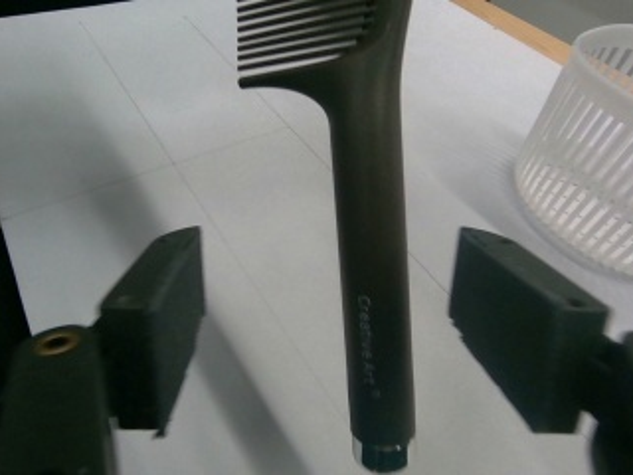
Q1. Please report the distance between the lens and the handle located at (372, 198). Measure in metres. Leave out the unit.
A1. 0.101

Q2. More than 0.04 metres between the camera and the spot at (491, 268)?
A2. Yes.

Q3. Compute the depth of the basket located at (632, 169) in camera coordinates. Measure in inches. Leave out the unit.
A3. 9.0

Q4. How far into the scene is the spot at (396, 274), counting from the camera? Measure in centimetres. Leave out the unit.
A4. 11.1

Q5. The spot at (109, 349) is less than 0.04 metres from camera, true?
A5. No.

